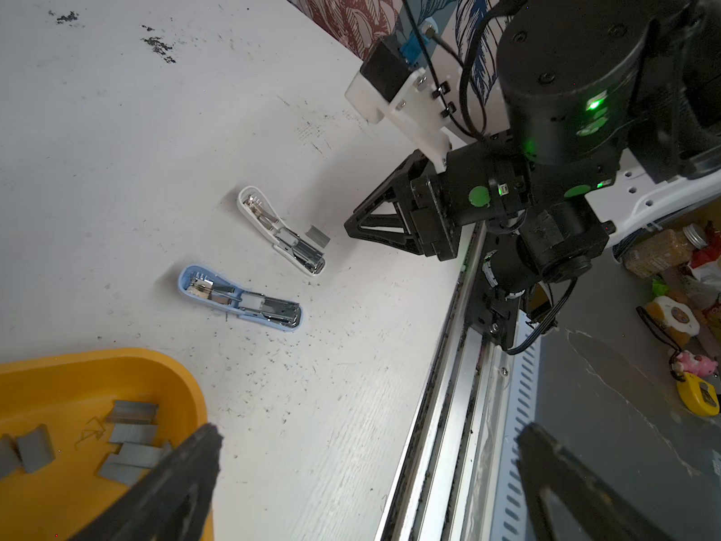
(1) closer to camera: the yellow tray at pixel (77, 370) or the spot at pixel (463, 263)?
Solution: Looks like the yellow tray at pixel (77, 370).
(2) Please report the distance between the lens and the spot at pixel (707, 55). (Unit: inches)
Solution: Roughly 6.1 inches.
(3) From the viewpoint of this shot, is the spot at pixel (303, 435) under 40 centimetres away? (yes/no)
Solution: yes
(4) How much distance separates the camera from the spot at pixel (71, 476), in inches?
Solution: The spot at pixel (71, 476) sits about 8.1 inches away.
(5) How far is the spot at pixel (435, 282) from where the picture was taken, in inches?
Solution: The depth is 15.8 inches.
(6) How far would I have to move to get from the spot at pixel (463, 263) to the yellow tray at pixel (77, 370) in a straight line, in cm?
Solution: It's about 41.0 centimetres.
